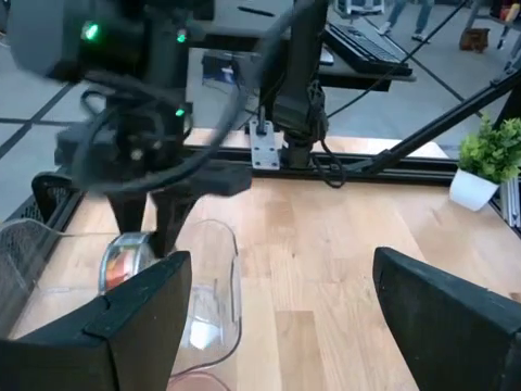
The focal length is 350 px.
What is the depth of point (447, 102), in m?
3.175
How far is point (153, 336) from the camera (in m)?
0.076
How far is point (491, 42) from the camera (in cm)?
449.5
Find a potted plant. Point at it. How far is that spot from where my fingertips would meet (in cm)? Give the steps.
Where the fingertips would meet: pixel (280, 260), depth ≈ 11.0 cm
Potted plant: pixel (495, 150), depth ≈ 55.9 cm
Forward = object depth − fingertip depth = 55.9 − 11.0 = 44.9 cm
Right of the fingertips ≈ 38.7 cm
Down from the fingertips ≈ -9.7 cm
Total distance = √(forward² + right² + down²) = √(44.9² + 38.7² + (-9.7)²) = 60.1 cm
